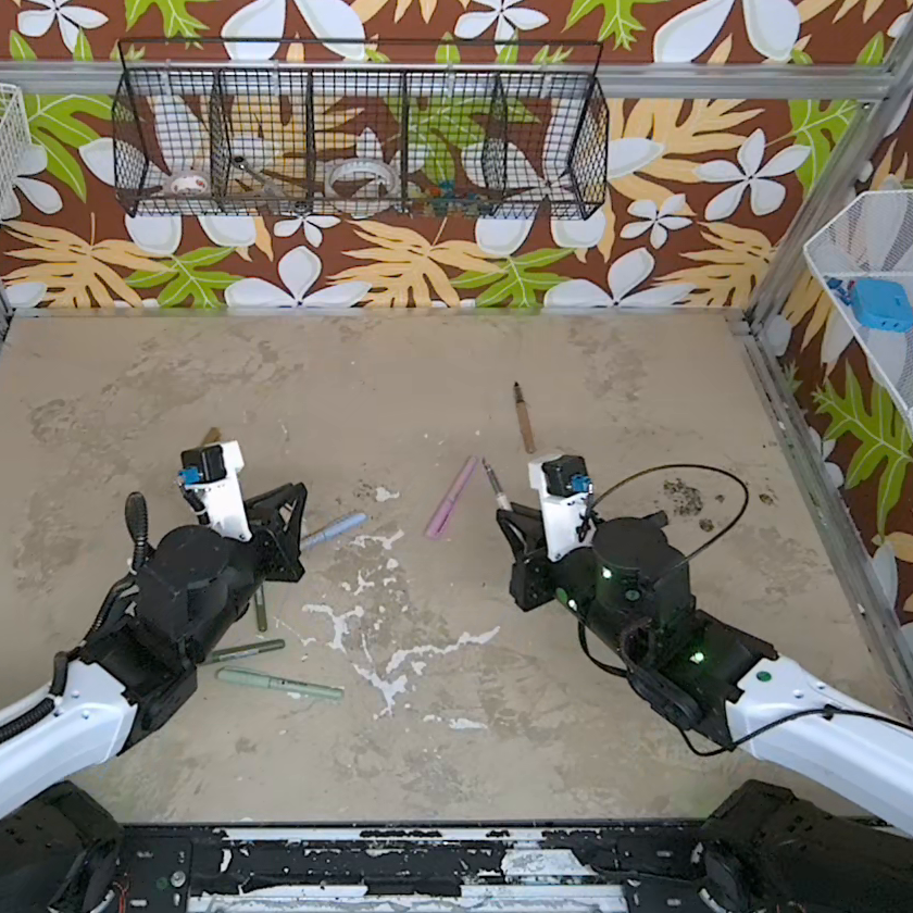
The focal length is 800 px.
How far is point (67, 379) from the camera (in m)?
1.158
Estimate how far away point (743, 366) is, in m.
1.179
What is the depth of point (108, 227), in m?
1.148
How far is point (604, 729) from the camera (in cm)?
84.9
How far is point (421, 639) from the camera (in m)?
0.906
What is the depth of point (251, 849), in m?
0.773
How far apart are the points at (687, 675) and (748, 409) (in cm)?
64.4
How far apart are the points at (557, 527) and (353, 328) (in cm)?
57.1
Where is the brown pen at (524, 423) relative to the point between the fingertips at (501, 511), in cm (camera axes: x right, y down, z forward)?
8.7, -8.1, 27.4
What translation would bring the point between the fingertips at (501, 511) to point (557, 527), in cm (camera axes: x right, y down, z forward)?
2.8, -0.1, -10.7
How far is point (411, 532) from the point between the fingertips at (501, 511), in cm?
19.0
